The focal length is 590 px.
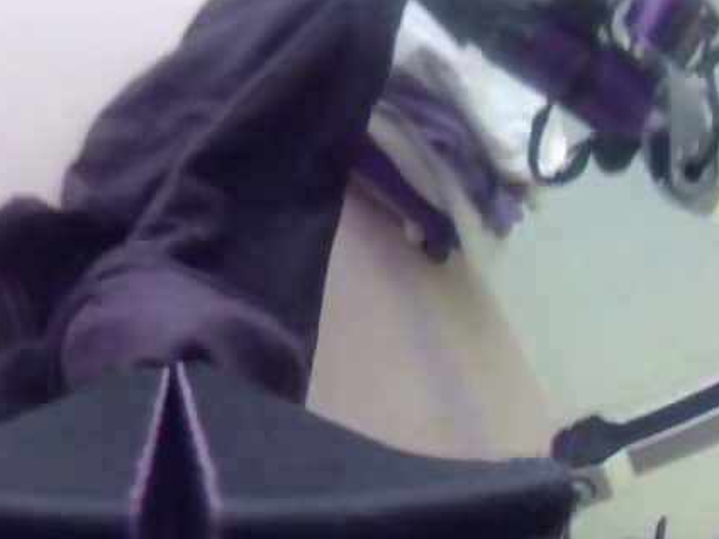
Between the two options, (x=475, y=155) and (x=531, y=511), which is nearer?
(x=531, y=511)

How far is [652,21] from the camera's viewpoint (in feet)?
1.040

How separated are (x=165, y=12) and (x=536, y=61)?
0.332m

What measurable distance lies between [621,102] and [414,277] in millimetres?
320

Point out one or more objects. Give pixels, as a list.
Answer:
- dark cloth (229, 161)

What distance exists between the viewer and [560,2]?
0.326m

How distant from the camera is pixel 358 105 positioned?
30.7 cm

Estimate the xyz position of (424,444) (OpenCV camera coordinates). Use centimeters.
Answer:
(6.5, 15.5, 51.0)

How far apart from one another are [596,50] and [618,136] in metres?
0.057

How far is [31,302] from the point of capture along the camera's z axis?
247 mm

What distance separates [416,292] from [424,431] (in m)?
0.152

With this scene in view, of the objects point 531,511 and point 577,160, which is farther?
point 577,160

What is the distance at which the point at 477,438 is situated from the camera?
1.955ft

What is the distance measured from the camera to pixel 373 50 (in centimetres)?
31.9

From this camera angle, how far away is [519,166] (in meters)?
0.590

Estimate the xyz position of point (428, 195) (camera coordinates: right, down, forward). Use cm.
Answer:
(7.2, -7.3, 59.3)

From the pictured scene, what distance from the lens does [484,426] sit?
2.033 ft
